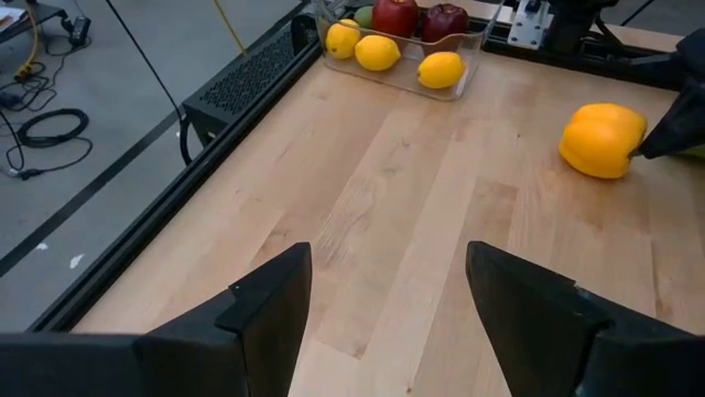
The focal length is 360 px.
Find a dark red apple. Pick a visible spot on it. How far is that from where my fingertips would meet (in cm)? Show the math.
Where the fingertips would meet: at (388, 264), depth ≈ 11.0 cm
Dark red apple: at (394, 20), depth ≈ 53.2 cm
Ahead = object depth − fingertip depth = 53.2 − 11.0 = 42.2 cm
Right of the fingertips ≈ 5.0 cm
Down from the fingertips ≈ -29.1 cm
Total distance = √(ahead² + right² + down²) = √(42.2² + 5.0² + (-29.1)²) = 51.5 cm
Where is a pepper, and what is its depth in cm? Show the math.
Pixel: (606, 128)
Edge pixels: (585, 172), (617, 105)
Apparent span = √((617 − 585)² + (172 − 105)²) = 74 px
True span ≈ 8.1 cm
Distance from the camera = focal length × true span ÷ apparent span = 360 × 8.1 ÷ 74 = 39.4 cm
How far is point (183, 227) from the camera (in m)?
0.39
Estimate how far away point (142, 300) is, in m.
0.34
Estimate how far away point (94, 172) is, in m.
1.60
